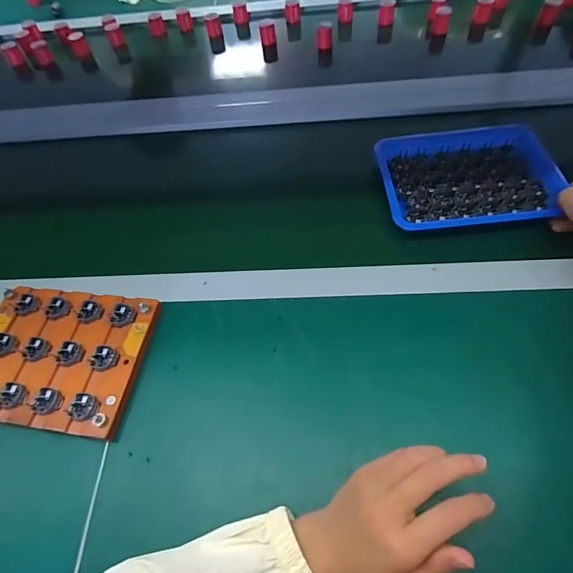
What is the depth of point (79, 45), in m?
0.821
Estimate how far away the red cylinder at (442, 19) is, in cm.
75.3
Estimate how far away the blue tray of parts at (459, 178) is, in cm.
52.2
